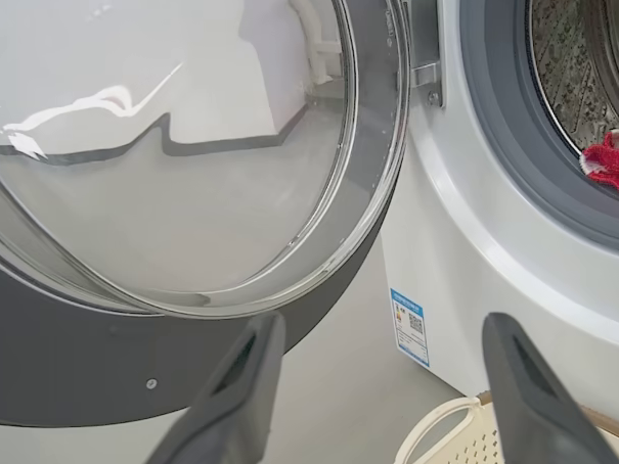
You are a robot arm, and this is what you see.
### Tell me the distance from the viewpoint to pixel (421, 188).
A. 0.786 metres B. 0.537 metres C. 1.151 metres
B

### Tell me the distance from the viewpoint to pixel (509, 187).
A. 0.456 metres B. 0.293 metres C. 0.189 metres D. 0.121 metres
A

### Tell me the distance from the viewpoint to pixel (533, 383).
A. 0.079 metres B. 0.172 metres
A

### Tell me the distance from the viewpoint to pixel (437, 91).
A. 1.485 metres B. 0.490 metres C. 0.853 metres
B

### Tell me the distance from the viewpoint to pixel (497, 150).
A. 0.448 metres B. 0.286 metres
A

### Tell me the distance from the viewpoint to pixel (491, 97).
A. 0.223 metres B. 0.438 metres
B

